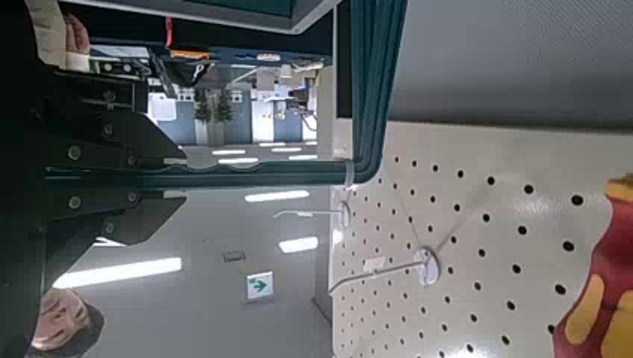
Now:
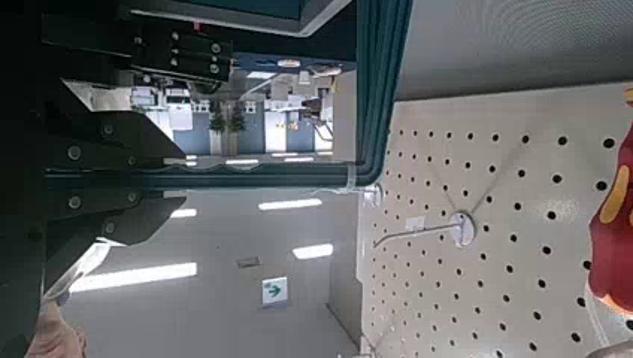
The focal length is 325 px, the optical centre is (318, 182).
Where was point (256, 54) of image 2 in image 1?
[233, 48]
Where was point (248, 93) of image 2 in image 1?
[234, 82]
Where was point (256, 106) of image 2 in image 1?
[242, 95]
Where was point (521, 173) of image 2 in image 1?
[486, 218]
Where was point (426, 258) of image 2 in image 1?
[392, 290]
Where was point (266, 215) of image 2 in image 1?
[252, 207]
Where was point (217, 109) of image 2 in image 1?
[202, 98]
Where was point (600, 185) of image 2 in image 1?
[567, 246]
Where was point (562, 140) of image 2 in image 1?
[528, 189]
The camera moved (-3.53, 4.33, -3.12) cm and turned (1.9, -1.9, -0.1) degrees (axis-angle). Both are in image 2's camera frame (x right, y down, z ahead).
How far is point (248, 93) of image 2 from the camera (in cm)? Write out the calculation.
Same point in image 1: (234, 82)
Lens distortion: small
Corrected for the turn = (234, 82) rotated by (-1.9, 1.9, 0.1) degrees = (246, 94)
Shift in x = 246 - 248 = -2 px, too small to triangulate
Estimated depth: about 632.4 cm
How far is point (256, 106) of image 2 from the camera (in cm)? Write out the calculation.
Same point in image 1: (242, 95)
Lens distortion: small
Corrected for the turn = (242, 95) rotated by (-1.9, 1.9, 0.1) degrees = (254, 107)
Shift in x = 254 - 256 = -2 px, too small to triangulate
Estimated depth: about 642.3 cm
